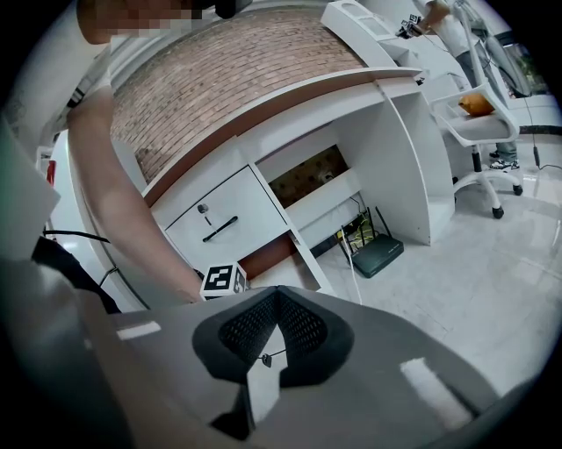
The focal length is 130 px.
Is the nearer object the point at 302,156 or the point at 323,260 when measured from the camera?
the point at 302,156

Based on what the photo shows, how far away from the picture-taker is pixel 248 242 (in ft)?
1.100

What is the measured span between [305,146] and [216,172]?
1.838ft

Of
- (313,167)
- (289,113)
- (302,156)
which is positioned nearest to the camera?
(289,113)

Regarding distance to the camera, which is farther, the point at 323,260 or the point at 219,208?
the point at 323,260

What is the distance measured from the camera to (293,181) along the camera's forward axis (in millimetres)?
826

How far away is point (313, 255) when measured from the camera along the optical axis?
908mm

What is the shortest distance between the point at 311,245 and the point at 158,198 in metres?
0.828

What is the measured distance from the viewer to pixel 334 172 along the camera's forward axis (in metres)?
0.839

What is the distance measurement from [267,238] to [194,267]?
0.235 meters

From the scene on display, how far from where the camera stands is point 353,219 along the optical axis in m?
0.867

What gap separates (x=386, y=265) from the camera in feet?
1.702

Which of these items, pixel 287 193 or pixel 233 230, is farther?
pixel 287 193

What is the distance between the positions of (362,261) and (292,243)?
0.402 m

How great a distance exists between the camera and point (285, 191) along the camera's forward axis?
83.6 centimetres

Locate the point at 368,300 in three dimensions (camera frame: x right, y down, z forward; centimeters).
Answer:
(36.1, 31.9, 44.6)

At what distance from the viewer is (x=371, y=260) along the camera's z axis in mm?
559

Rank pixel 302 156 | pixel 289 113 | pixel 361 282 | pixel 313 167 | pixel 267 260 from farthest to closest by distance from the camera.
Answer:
1. pixel 313 167
2. pixel 302 156
3. pixel 361 282
4. pixel 267 260
5. pixel 289 113

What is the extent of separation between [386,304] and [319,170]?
81.6cm

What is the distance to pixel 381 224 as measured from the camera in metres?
0.668

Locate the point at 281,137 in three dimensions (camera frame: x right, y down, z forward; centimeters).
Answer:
(0.1, -21.1, 29.0)

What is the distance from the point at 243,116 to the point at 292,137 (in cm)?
12.8

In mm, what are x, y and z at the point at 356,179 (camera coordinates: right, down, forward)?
(461, -269, 721)
